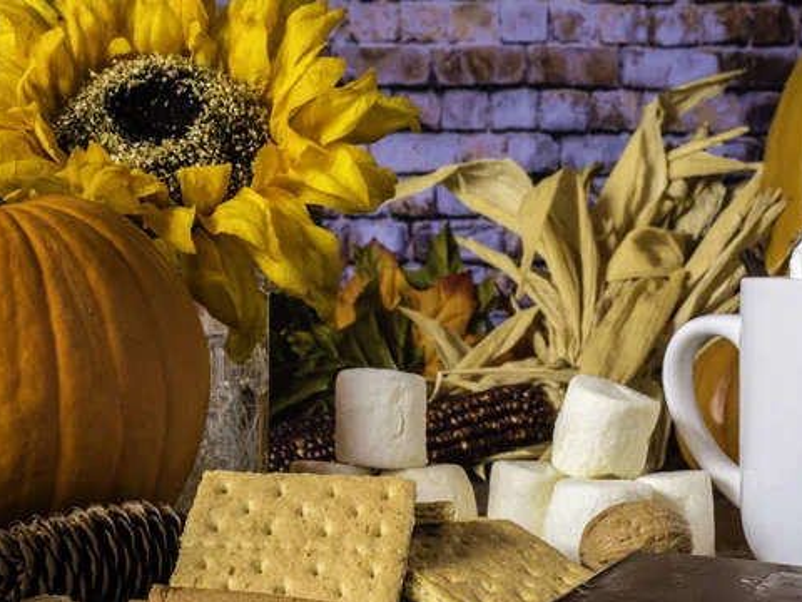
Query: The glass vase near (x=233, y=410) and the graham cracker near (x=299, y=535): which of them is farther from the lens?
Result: Farther: the glass vase
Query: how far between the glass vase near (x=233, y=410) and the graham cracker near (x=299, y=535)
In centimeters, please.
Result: About 10.7cm.
